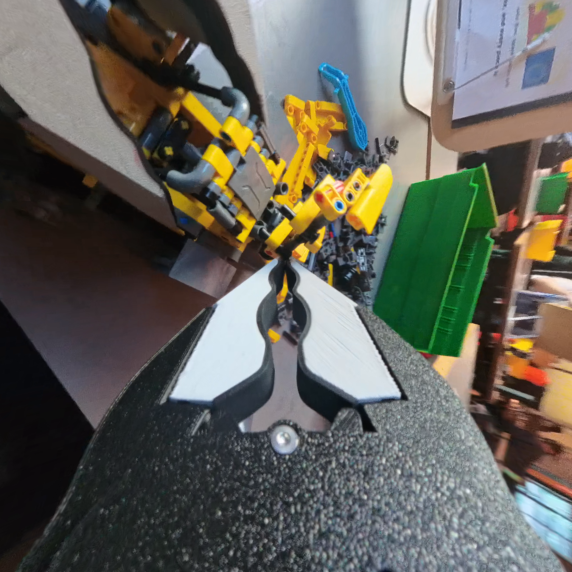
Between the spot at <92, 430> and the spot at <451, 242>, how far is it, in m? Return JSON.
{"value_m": 0.510}
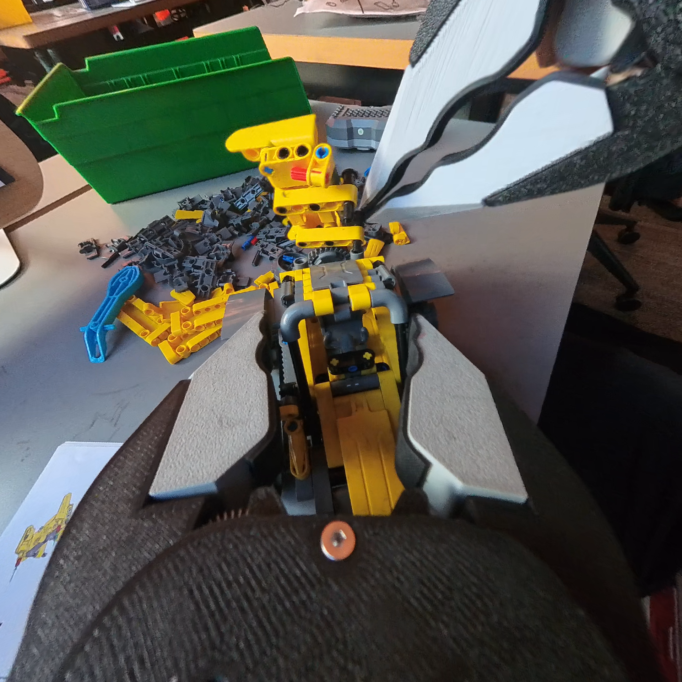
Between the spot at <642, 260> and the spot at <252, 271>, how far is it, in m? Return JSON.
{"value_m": 1.547}
